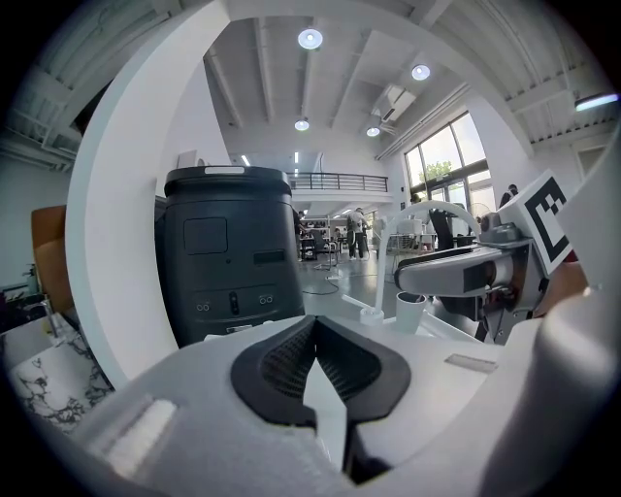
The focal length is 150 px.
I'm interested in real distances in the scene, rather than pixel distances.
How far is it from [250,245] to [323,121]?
6.61m

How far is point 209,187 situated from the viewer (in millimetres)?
428

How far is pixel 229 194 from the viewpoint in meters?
0.46

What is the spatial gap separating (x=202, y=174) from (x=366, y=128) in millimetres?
7099

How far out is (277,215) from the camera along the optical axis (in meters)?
0.55

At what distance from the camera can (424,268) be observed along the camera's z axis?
0.11 m

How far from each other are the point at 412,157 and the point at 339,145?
3138 mm

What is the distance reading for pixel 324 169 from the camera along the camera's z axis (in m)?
5.65

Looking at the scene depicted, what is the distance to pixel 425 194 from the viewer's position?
469.4cm

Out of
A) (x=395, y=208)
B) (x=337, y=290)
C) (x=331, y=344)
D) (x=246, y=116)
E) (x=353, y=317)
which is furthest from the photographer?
(x=395, y=208)

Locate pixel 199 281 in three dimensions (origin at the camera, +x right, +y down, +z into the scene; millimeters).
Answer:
(-395, 123, 429)

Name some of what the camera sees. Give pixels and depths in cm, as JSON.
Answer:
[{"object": "white cup", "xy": [412, 312], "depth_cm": 31.6}]

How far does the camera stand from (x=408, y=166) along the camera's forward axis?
519.1 cm

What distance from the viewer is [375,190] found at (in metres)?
6.20

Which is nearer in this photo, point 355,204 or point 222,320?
point 222,320

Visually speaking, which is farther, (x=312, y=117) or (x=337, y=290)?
(x=312, y=117)

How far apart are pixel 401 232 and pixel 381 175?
480.7 cm

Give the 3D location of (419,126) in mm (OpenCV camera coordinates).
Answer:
(3620, -4044, 3463)
